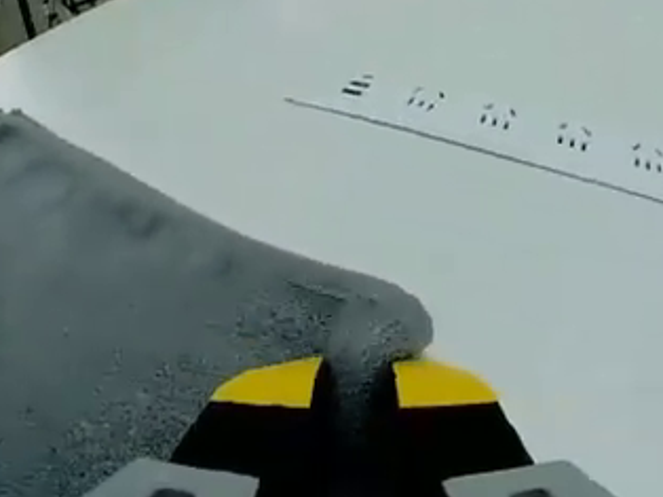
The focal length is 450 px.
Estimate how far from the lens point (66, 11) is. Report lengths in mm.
1772 mm
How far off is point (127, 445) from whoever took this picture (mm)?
113 mm
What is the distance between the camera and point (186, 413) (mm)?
118 mm
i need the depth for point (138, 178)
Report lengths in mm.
211 mm
